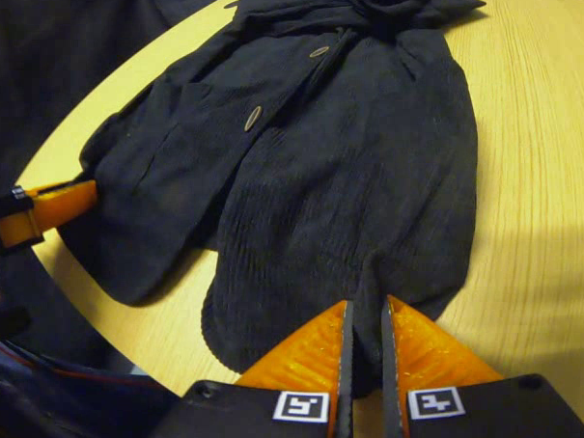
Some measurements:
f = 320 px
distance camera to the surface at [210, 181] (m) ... 0.197
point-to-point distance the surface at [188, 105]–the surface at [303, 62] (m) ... 0.107
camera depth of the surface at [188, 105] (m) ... 0.250
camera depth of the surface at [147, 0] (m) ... 0.810
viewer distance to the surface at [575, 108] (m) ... 0.152
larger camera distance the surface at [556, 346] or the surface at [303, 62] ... surface at [303, 62]
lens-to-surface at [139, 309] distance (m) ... 0.178
